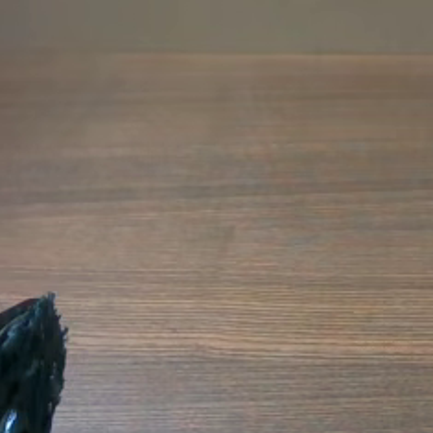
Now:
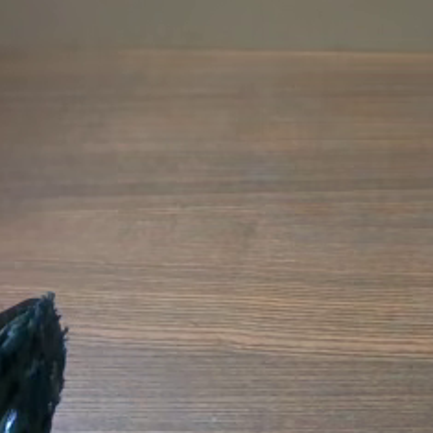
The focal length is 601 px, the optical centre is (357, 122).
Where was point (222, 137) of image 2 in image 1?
[200, 141]
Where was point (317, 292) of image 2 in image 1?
[296, 295]
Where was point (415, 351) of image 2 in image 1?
[394, 352]
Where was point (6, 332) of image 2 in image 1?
on the gripper
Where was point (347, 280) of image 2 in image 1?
[326, 283]
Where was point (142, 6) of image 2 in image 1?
[119, 10]
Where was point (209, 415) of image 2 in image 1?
[187, 421]
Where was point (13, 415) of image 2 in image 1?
on the gripper
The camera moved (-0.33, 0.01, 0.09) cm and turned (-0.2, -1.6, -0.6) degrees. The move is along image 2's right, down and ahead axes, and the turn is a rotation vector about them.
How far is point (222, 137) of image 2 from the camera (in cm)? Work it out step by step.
In image 1: (200, 141)
Lens distortion: small
Without the rotation = (200, 141) rotated by (0.2, 1.6, 0.6) degrees = (218, 137)
Disparity in x = 218 - 222 = -4 px, too small to triangulate
Depth by eye ≈ 47.0 cm
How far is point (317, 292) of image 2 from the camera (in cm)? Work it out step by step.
In image 1: (296, 295)
Lens distortion: small
Without the rotation = (296, 295) rotated by (0.2, 1.6, 0.6) degrees = (311, 292)
Disparity in x = 311 - 317 = -6 px, too small to triangulate
Depth by eye ≈ 32.9 cm
